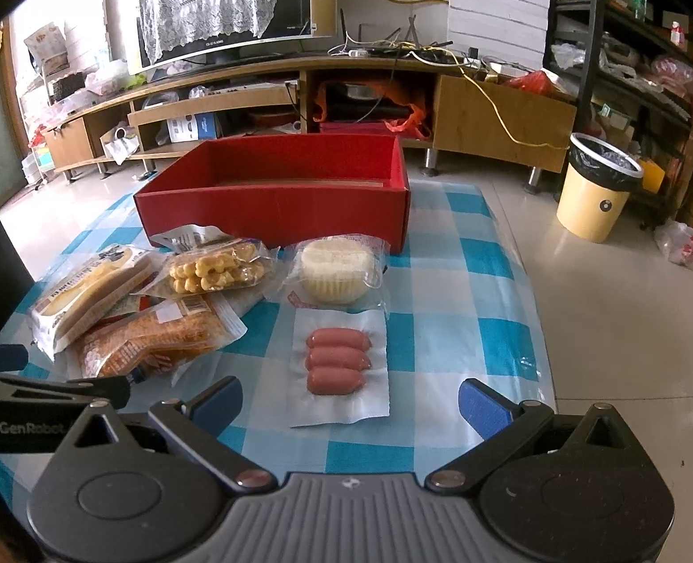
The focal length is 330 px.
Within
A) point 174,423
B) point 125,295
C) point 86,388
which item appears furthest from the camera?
point 125,295

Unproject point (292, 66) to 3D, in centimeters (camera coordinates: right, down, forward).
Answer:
(-16.0, -64.8, 83.5)

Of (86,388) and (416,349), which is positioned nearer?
(86,388)

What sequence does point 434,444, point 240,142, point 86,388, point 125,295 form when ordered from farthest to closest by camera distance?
point 240,142, point 125,295, point 434,444, point 86,388

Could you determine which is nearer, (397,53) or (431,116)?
(397,53)

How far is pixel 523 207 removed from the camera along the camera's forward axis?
3.071 feet

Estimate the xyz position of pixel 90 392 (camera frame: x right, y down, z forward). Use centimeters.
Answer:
(-11.2, 4.6, 10.7)

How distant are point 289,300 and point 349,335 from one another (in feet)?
0.20

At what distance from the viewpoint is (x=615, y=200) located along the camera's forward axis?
2.262 ft

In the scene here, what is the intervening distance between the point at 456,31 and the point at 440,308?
1.21 meters

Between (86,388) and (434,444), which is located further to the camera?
(434,444)

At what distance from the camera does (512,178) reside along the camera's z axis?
1087mm

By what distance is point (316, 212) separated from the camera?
0.29 metres

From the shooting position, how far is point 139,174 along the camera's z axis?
1.21 metres

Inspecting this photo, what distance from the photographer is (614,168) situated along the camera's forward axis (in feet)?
2.05

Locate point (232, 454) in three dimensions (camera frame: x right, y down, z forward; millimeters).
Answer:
(-25, 37, 61)

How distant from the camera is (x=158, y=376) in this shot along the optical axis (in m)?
0.21

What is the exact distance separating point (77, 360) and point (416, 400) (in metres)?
0.25

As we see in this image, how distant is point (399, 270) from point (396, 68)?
2.593 ft

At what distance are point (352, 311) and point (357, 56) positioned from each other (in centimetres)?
93.6

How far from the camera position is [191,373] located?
0.22 m

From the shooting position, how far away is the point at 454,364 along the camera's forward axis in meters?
0.23

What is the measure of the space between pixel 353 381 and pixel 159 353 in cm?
12.8
